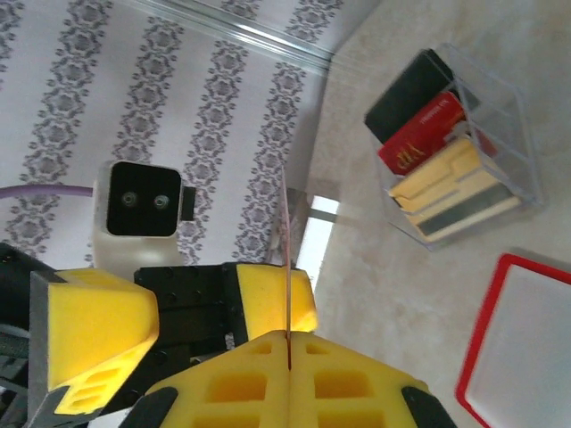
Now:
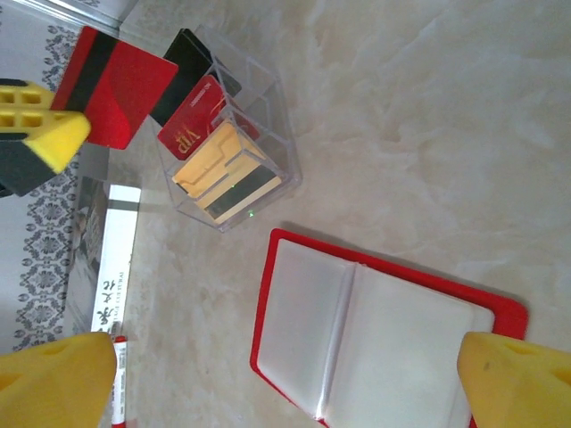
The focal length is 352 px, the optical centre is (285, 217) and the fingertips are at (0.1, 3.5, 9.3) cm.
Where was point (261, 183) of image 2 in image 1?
[492, 202]
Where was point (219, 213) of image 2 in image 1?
[433, 230]
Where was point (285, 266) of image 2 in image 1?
[517, 295]
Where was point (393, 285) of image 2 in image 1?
out of view
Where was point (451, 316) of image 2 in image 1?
out of view
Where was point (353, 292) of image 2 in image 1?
out of view
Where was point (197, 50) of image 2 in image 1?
[436, 68]
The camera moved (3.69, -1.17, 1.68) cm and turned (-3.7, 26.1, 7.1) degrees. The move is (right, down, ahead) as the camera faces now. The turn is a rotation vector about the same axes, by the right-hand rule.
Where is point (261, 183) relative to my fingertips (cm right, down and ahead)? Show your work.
Same point in image 1: (492, 202)
Lens distortion: small
With the camera's turn undone = (492, 202) rotated by (3.7, -26.1, -7.1) degrees = (309, 169)
Parallax in x = 309 - 261 = 48 px
Pixels from centre = 309 - 285 = 24 px
Depth = (focal length * move right - pixels from centre * move ahead) / parallax = (352 * 3.69 - 24 * 1.68) / 48 = (1298.88 - 40.32) / 48 = 1258.56 / 48 = 26.2 cm
Right of the camera = (x - centre x) * depth / focal length = (261 - 285) * 26.2 / 352 = -1.8 cm
Down from the camera = (y - centre y) * depth / focal length = (183 - 217) * 26.2 / 352 = -2.5 cm
Offset = (right, down, depth) - fingertips = (-1.8, -2.5, 26.2) - (0.1, 3.5, 9.3) = (-1.9, -6.0, 16.9) cm
Between the fingers? no
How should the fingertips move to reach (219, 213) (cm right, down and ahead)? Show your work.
Same point in image 1: (433, 230)
Lens distortion: small
With the camera's turn undone = (433, 230) rotated by (3.7, -26.1, -7.1) degrees = (264, 199)
Parallax in x = 264 - 219 = 45 px
Pixels from centre = 264 - 285 = -21 px
Depth = (focal length * move right - pixels from centre * move ahead) / parallax = (352 * 3.69 - (-21) * 1.68) / 45 = (1298.88 - (-35.28)) / 45 = 1334.16 / 45 = 29.6 cm
Right of the camera = (x - centre x) * depth / focal length = (219 - 285) * 29.6 / 352 = -5.6 cm
Down from the camera = (y - centre y) * depth / focal length = (213 - 217) * 29.6 / 352 = -0.3 cm
Offset = (right, down, depth) - fingertips = (-5.6, -0.3, 29.6) - (0.1, 3.5, 9.3) = (-5.7, -3.8, 20.3) cm
Between the fingers? no
